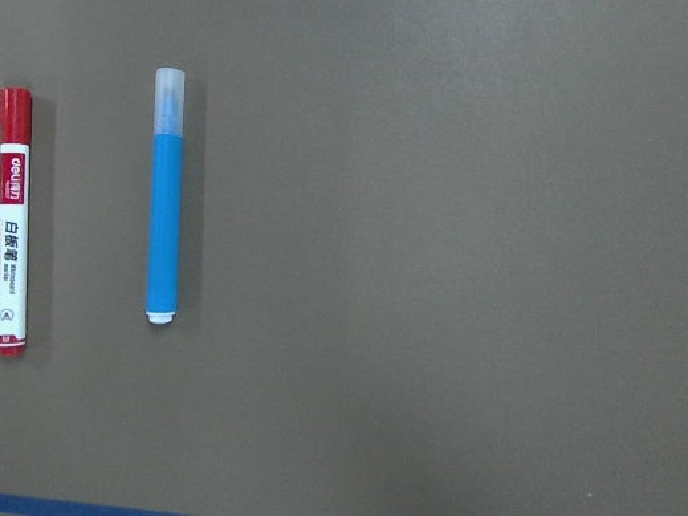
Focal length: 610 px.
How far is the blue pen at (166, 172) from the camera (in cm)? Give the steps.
Real size ≈ 13.4 cm
Opposite edges: (161, 324), (170, 68)
Size in the image = √((170 - 161)² + (324 - 68)²) = 256 px
Depth = focal length × real size / size in the image = 610 × 13.4 / 256 = 31.9 cm
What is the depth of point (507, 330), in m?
0.303
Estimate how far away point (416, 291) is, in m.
0.310
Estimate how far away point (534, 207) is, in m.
0.305
